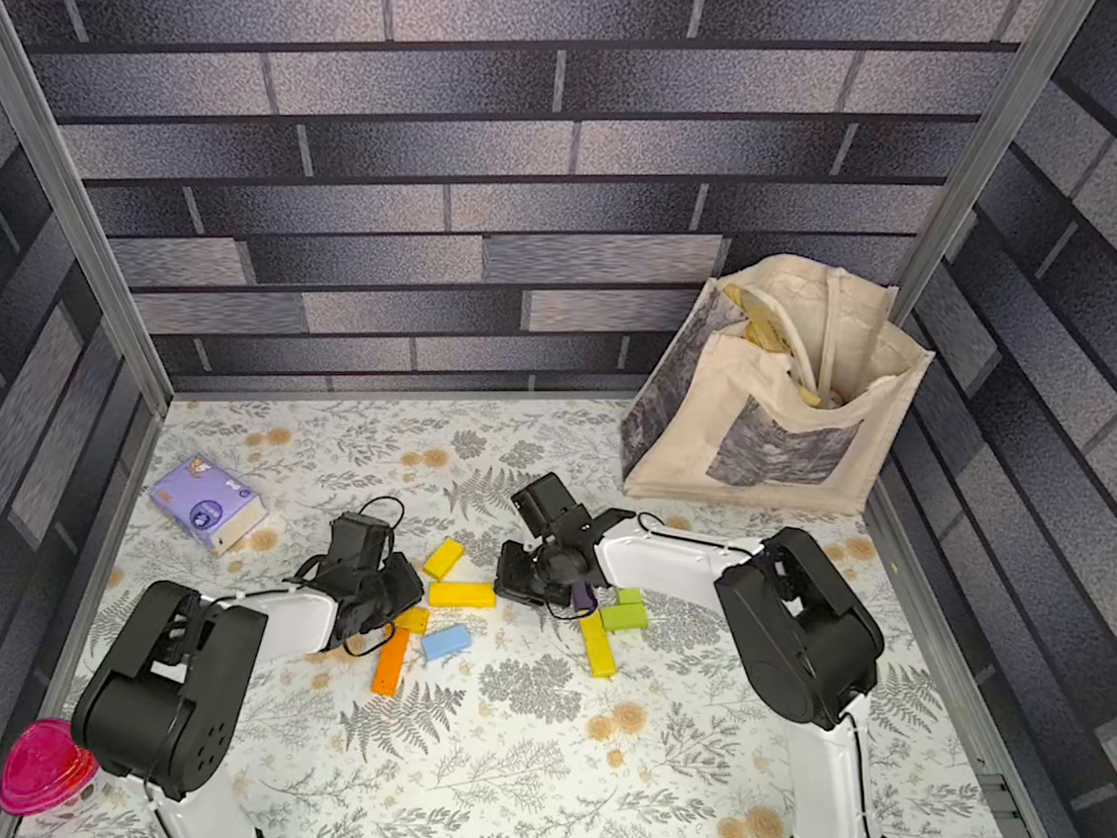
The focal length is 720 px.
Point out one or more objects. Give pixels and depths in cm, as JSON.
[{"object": "canvas tote bag", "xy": [771, 381], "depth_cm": 88.9}]
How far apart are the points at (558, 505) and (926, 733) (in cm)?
54.1
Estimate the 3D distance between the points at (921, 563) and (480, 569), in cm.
67.0
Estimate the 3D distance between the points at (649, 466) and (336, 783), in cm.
60.3
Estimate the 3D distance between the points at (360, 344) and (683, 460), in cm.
55.1
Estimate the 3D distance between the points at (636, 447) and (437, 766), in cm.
56.0
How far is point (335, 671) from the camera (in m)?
0.928
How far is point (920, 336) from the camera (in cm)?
107.6
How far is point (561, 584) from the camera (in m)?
0.854
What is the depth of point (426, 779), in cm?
84.4
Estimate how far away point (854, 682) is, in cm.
56.2
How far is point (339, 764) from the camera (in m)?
0.855
